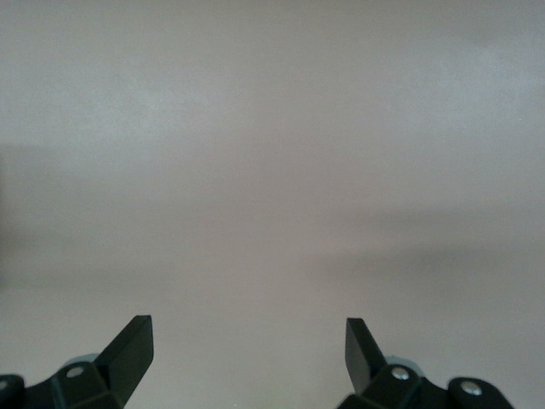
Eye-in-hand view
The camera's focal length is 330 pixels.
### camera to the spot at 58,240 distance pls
around 55.0 cm

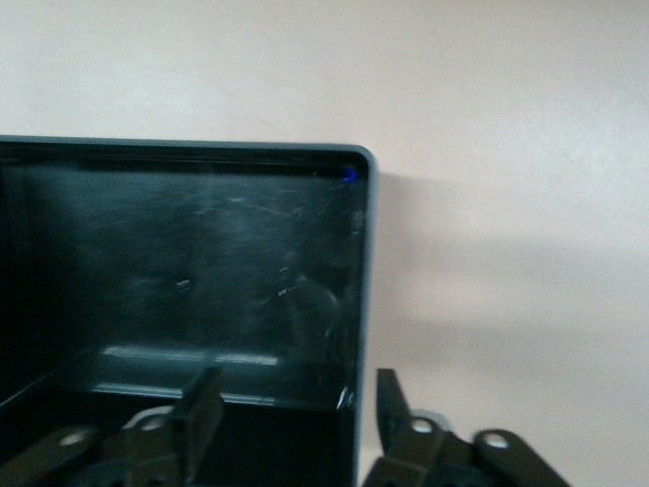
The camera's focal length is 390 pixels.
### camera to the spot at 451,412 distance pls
around 33.9 cm

